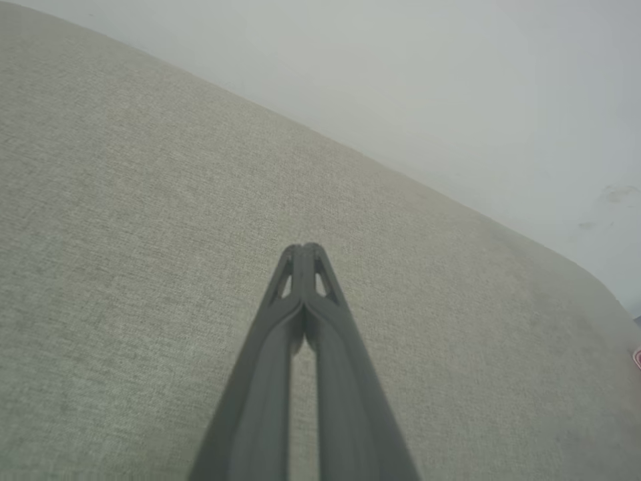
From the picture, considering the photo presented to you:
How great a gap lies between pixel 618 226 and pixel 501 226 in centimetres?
52.3

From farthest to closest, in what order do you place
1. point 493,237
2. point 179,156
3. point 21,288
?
point 493,237 > point 179,156 > point 21,288

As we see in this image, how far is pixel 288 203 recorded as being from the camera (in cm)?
29.6

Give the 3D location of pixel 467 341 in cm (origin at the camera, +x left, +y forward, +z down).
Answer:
(-12.5, 28.4, 8.6)

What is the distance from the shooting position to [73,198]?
20.5 cm

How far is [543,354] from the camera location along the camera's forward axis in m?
0.32

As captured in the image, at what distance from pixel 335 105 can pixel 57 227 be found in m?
0.53

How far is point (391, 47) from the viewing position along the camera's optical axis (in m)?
0.55

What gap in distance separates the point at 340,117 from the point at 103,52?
0.40 metres

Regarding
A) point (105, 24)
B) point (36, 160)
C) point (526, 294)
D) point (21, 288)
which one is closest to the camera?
point (21, 288)

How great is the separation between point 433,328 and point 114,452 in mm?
227

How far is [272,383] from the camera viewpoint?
63 millimetres

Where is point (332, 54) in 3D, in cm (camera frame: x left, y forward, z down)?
(-2.0, 55.9, -32.5)

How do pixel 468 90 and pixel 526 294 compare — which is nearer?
pixel 526 294

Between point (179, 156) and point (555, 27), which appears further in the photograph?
point (555, 27)

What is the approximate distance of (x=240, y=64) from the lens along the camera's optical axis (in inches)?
22.71

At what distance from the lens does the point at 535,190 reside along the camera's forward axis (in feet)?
2.37

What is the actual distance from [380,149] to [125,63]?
1.540 feet

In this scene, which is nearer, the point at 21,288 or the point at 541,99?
the point at 21,288

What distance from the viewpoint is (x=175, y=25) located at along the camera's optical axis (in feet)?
1.77

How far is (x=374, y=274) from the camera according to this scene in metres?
0.28

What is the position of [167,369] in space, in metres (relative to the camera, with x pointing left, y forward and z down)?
(0.078, 0.169, 0.066)

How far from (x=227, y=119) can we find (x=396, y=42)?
1.184 ft
